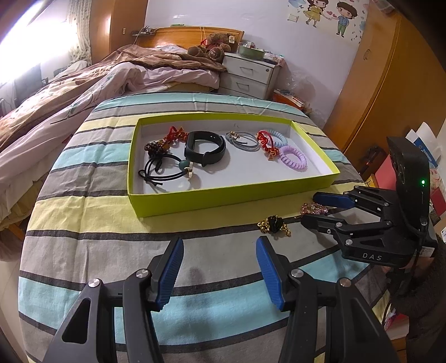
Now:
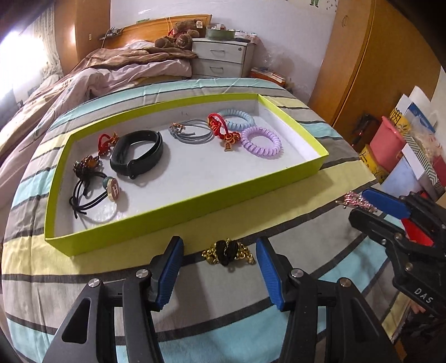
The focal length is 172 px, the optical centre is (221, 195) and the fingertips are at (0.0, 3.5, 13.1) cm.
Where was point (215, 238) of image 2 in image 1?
[265, 216]
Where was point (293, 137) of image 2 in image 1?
[315, 158]
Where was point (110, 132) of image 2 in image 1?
[177, 126]
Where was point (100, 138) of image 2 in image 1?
[171, 129]
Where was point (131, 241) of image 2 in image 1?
[201, 210]
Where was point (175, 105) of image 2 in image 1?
[230, 118]
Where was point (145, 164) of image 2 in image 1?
[215, 157]
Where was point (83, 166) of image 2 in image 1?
[160, 147]
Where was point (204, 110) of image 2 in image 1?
[250, 126]
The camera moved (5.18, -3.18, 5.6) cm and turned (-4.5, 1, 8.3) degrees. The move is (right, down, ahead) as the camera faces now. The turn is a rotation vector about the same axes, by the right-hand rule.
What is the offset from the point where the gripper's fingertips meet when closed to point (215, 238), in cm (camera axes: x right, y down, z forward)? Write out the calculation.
Match in image 1: (265, 216)
Lens distortion: small
Corrected for the turn = (265, 216) rotated by (4.5, -1, -8.3) degrees = (263, 196)
Parallax in x = 263 - 215 = 48 px
Pixels from centre = 263 - 221 = 42 px
Depth = (focal length * move right - pixels from centre * move ahead) / parallax = (172 * 5.18 - 42 * 5.6) / 48 = (890.96 - 235.2) / 48 = 655.76 / 48 = 13.7 cm
Right of the camera = (x - centre x) * depth / focal length = (215 - 221) * 13.7 / 172 = -0.5 cm
Down from the camera = (y - centre y) * depth / focal length = (238 - 195) * 13.7 / 172 = 3.4 cm
From the fingertips = (right, down, depth) - fingertips = (-0.5, 3.4, 13.7) - (0.0, 3.5, 13.1) = (-0.5, -0.1, 0.6) cm
Is that point where the fingertips would close? maybe
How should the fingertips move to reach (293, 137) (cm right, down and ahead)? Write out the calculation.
Match in image 1: (315, 158)
Lens distortion: too large to triangulate
Depth by eye: about 20.0 cm
Right of the camera: about 9.3 cm
Down from the camera: about -7.5 cm
From the fingertips = (right, down, depth) - fingertips = (9.3, -7.5, 20.0) - (0.0, 3.5, 13.1) = (9.3, -11.0, 6.9) cm
Is that point where the fingertips would close? no
